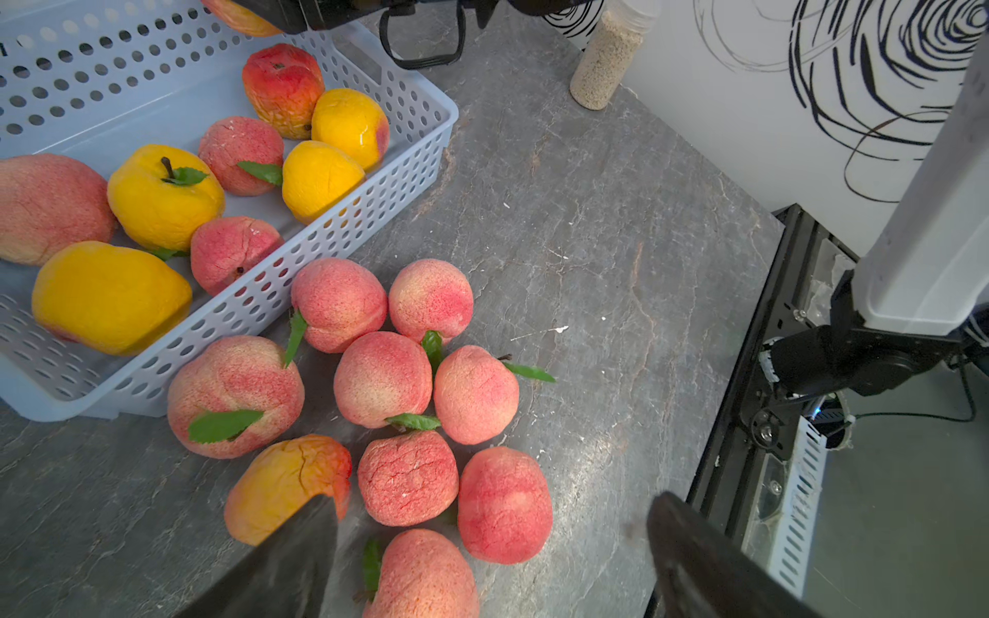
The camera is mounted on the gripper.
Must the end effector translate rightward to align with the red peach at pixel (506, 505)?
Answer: yes
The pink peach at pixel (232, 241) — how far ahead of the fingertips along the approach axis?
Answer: 0.183 metres
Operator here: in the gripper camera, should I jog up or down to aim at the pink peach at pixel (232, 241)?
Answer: up
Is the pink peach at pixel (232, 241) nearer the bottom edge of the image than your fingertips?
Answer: no
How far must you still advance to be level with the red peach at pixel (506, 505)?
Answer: 0.088 metres
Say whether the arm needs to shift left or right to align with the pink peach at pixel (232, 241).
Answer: left
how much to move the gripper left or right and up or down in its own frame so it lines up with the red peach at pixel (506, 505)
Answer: right by 0.010 metres, then down by 0.122 metres
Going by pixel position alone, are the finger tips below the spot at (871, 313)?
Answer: yes
